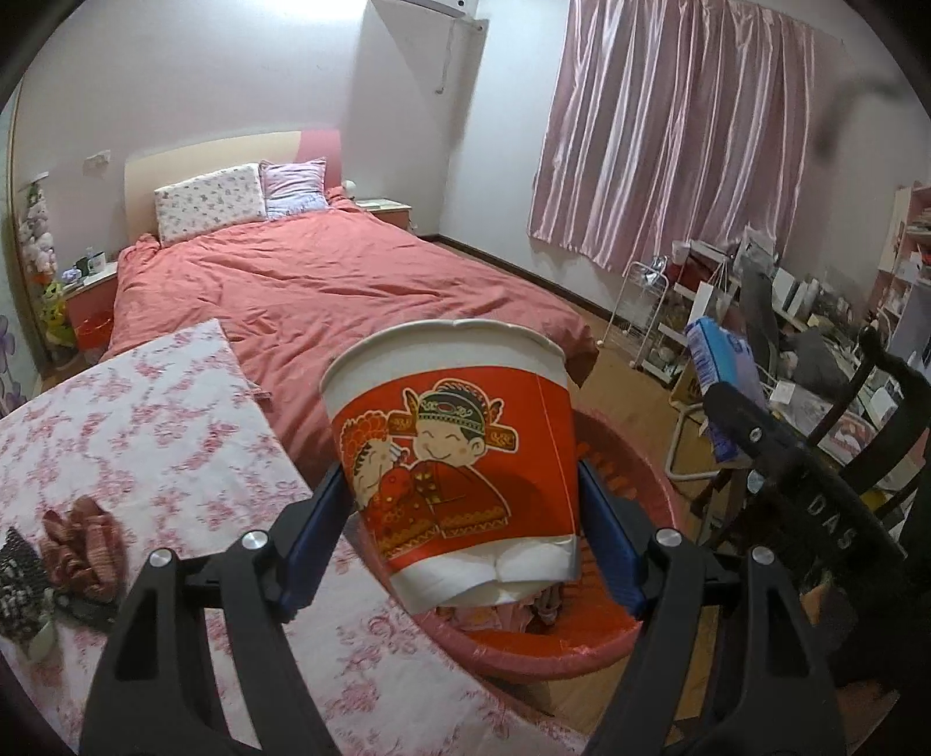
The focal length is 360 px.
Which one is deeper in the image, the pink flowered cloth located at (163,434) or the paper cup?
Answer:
the pink flowered cloth
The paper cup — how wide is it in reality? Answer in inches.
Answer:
~2.6 inches
